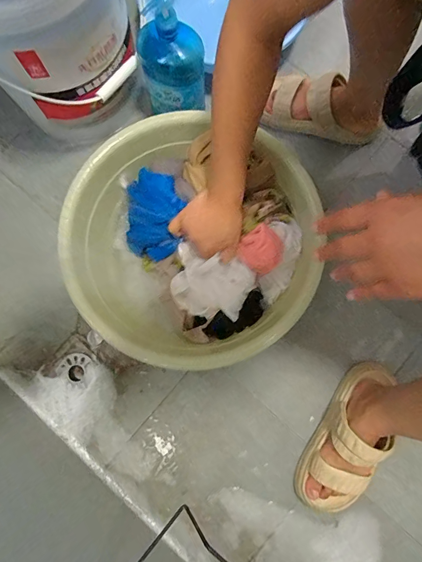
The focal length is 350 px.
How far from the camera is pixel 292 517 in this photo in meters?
0.61

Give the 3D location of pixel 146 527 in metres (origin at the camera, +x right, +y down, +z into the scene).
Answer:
(-0.110, 0.422, 0.602)

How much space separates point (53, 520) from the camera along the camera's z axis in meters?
0.47

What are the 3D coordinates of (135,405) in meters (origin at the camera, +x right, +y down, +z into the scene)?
(-0.140, 0.232, 0.654)

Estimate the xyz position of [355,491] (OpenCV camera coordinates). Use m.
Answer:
(0.236, 0.344, 0.575)

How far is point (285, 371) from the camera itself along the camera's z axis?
679 mm

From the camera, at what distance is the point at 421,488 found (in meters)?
0.62

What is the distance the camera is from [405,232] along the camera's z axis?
9.62 inches

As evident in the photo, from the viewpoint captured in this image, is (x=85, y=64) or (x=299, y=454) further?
(x=299, y=454)

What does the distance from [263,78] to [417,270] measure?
11.20 inches

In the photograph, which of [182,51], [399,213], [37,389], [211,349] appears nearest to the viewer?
[399,213]

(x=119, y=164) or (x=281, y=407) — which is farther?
(x=281, y=407)

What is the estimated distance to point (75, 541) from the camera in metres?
0.47

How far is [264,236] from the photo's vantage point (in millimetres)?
520

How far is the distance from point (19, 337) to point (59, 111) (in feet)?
1.40

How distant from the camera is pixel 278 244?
52.0cm

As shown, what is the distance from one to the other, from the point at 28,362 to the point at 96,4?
0.59 metres

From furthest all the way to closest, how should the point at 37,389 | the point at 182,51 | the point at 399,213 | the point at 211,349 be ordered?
the point at 37,389
the point at 182,51
the point at 211,349
the point at 399,213

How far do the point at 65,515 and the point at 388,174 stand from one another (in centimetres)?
91.2

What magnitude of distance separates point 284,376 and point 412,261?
18.76 inches

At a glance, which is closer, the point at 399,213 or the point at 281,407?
the point at 399,213

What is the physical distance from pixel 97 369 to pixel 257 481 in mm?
354

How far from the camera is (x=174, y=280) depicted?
1.915 feet
